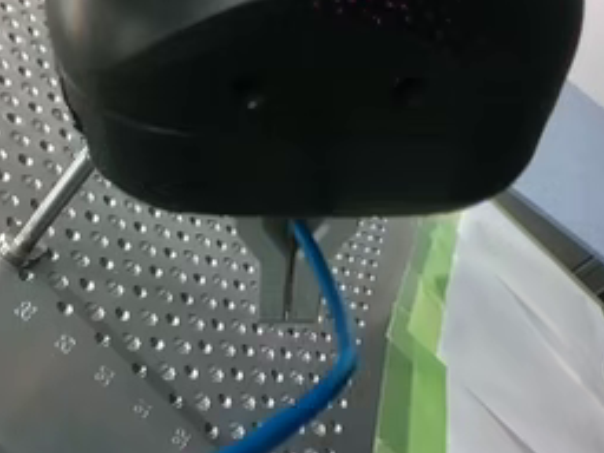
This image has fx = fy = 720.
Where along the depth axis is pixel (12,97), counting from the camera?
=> I'd estimate 35.3 cm.
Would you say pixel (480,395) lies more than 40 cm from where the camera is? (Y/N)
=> Y
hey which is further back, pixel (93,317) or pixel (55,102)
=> Pixel (55,102) is the more distant one.
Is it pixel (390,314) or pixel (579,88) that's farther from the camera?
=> Pixel (579,88) is deeper.
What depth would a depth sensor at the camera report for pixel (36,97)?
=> 36.6 cm.
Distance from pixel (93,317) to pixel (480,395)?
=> Close to 30.5 cm.
